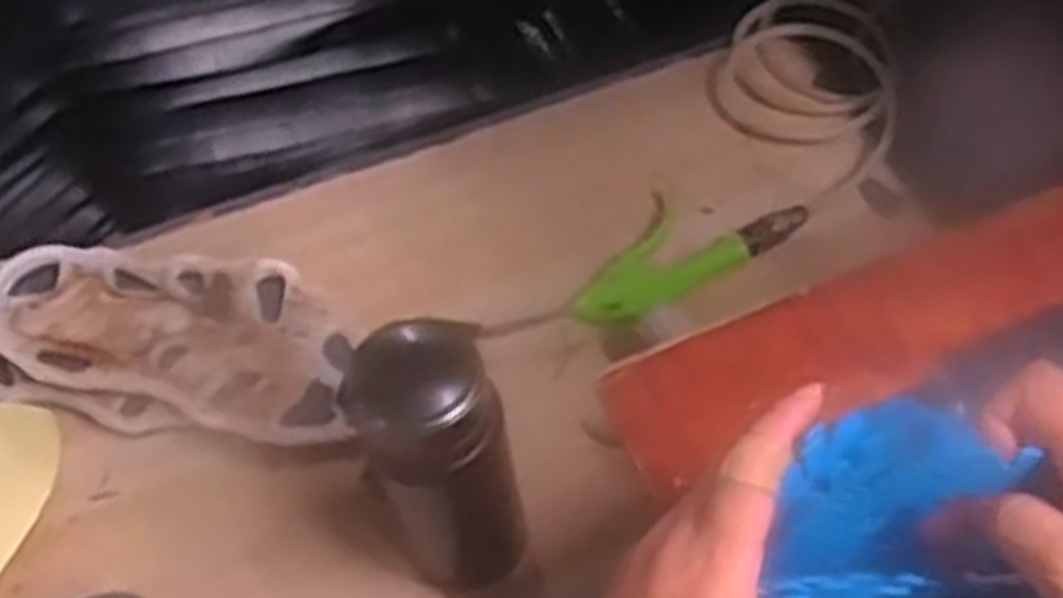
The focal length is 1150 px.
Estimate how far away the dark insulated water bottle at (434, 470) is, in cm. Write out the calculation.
Edge pixels: (392, 322), (474, 589)
Actual size ≈ 15.4 cm
Size in the image = √((474 - 392)² + (589 - 322)²) = 279 px
Depth = focal length × actual size / size in the image = 1150 × 15.4 / 279 = 63.5 cm
